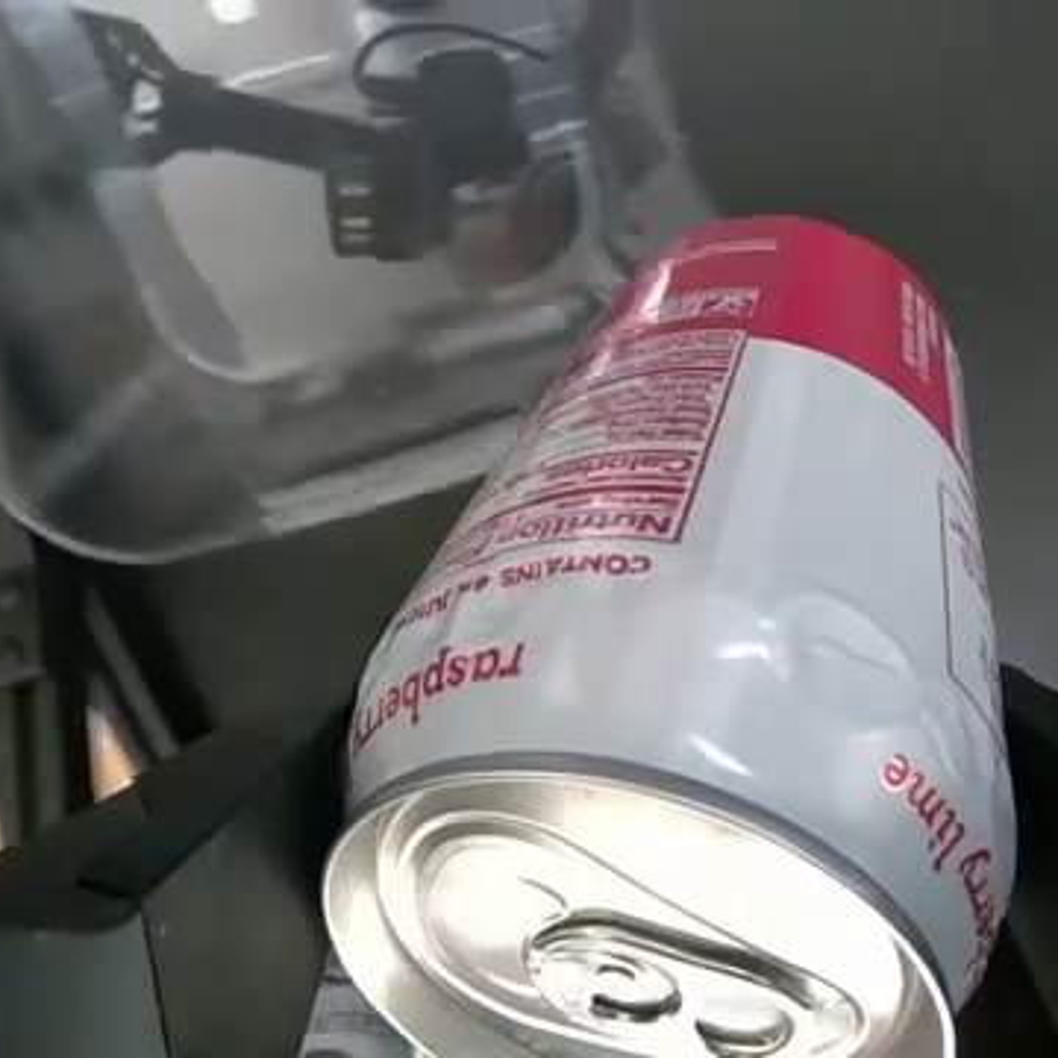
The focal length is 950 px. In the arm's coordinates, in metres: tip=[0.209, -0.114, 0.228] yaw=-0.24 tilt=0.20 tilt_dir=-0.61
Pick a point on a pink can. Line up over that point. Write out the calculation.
Pink can: at (697, 636)
Going straight down, the gripper lands at: (661, 703)
Offset right in the image ≈ -0.006 m (measured in the arm's xy plane; from this camera angle, the point appears right of the landing spot)
Offset up in the image ≈ 0.026 m
Image right, in the arm's axes = (cos(yaw), sin(yaw)) = (cos(-0.24), sin(-0.24)) = (0.971, -0.238)
Image up, in the arm's axes = (-sin(yaw), cos(yaw)) = (0.238, 0.971)
Move = offset right × image right + offset up × image up = -0.006 × (0.971, -0.238) + 0.026 × (0.238, 0.971) = (0.000, 0.027) m
Goal = tip + move = (0.209, -0.114) + (0.000, 0.027) = (0.209, -0.087) m
Length of the move = √(0.000² + 0.027²) = 0.027 m
Already lined up (within 0.02 m)? 0.027 ≥ 0.02, so no
